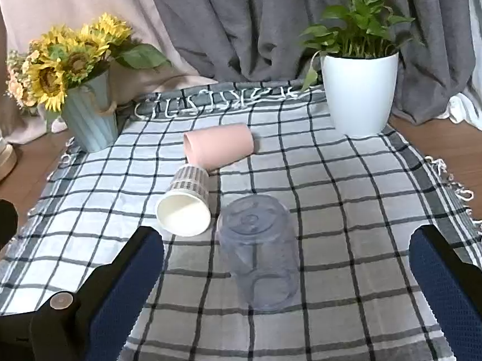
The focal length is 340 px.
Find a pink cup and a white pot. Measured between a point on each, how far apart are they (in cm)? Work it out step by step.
Pink cup: pixel (217, 147), depth ≈ 54.9 cm
White pot: pixel (359, 89), depth ≈ 56.4 cm
Difference across the image ≈ 25.3 cm
Depth difference = 56.4 − 54.9 = 1.5 cm
Distance = √(difference across the image² + depth difference²) = √(25.3² + 1.5²) = 25.3 cm
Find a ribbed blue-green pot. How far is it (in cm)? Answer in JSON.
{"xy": [93, 132], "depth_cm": 64.4}
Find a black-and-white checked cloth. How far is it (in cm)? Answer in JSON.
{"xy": [363, 345], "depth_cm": 28.6}
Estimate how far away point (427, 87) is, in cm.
62.2
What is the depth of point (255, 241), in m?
0.290
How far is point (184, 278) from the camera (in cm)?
38.0
